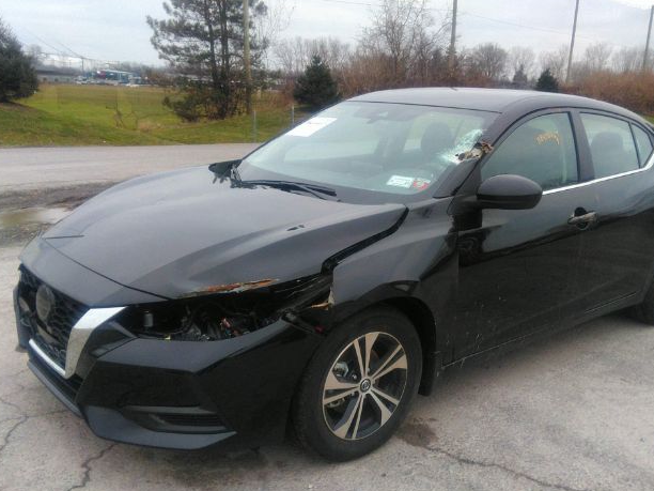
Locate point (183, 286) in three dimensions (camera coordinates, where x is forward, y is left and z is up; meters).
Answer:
(2.62, 0.56, -0.16)

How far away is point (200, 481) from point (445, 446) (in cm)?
119

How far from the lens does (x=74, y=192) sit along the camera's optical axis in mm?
9767

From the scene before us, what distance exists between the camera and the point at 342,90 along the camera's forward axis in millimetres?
28929

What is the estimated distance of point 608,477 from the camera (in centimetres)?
298

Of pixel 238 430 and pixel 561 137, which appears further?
pixel 561 137

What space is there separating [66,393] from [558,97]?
3.24m

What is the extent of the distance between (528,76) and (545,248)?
136ft

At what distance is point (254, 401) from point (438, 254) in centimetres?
113

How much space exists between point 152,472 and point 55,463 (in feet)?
1.45

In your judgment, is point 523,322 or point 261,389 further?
point 523,322

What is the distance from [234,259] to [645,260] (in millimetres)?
3157

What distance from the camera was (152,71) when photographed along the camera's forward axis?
3403cm

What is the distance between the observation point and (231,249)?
2779 millimetres

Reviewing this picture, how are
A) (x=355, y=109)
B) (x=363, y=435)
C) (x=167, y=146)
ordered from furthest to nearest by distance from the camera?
(x=167, y=146) > (x=355, y=109) > (x=363, y=435)

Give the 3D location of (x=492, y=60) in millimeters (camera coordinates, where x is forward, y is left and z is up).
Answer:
(35133, -8713, 9722)

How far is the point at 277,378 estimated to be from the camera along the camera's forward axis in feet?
8.71

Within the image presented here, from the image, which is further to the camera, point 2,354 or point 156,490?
point 2,354

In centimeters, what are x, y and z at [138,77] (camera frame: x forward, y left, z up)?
(3698, 1024, 910)

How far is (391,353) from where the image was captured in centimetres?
307

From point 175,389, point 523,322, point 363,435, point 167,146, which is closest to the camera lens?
point 175,389

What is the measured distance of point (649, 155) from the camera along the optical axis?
468 centimetres

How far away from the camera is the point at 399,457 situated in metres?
3.11
